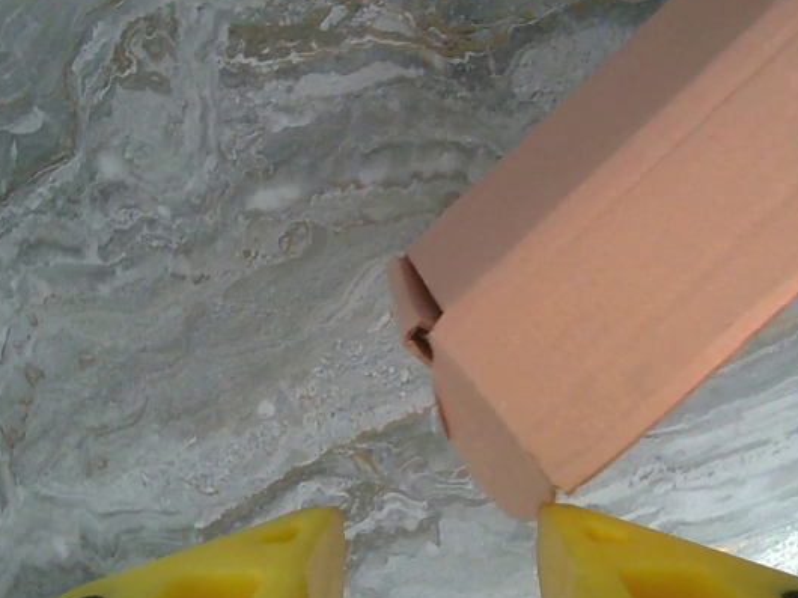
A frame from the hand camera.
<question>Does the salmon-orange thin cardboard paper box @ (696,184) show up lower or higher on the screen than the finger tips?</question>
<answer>In the picture, the salmon-orange thin cardboard paper box @ (696,184) appears higher than the finger tips.</answer>
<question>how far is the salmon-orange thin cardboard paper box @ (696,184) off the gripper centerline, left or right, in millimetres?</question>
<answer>Roughly 41 millimetres to the right for the salmon-orange thin cardboard paper box @ (696,184).</answer>
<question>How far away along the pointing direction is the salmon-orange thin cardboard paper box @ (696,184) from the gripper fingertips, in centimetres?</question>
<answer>2.5 centimetres or so.</answer>
